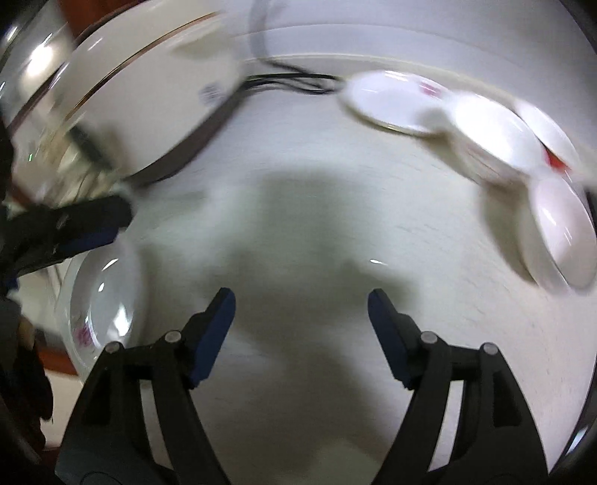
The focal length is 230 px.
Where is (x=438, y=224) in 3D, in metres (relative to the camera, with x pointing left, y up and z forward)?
(-0.101, 0.011, 0.147)

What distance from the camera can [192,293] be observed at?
0.492ft

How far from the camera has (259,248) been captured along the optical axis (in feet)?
0.517

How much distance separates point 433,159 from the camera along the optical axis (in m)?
0.174

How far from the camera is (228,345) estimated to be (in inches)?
5.11

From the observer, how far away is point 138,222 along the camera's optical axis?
0.651 feet

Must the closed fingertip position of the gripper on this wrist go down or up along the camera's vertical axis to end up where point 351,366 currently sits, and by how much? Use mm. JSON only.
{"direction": "down", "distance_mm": 36}

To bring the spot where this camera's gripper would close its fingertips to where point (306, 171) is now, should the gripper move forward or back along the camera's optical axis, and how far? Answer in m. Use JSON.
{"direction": "forward", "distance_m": 0.061}

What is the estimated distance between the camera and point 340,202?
0.170m

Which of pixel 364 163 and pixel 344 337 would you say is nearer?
pixel 344 337

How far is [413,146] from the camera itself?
184mm

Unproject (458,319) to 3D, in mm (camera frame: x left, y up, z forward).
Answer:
(-100, -52, 115)

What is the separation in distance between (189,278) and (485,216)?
234 mm

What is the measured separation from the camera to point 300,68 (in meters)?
0.266

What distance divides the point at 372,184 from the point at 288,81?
223mm

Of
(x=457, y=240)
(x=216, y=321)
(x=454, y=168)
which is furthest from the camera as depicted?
(x=454, y=168)

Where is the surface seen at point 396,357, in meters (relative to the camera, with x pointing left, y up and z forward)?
(-0.035, -0.044, 0.072)

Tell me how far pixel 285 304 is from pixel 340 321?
1.36 inches

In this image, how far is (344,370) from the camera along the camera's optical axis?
0.114 m

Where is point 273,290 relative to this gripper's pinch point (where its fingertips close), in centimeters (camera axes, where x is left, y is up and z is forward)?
(1.9, 0.4, 1.2)

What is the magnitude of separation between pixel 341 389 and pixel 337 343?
29mm

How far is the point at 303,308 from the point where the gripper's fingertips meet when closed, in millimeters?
7

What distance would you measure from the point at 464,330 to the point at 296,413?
0.382 ft

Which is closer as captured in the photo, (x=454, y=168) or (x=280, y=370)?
(x=280, y=370)

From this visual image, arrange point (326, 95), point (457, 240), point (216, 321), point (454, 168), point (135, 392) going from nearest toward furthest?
point (135, 392)
point (216, 321)
point (457, 240)
point (454, 168)
point (326, 95)

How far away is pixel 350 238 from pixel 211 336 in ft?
0.357
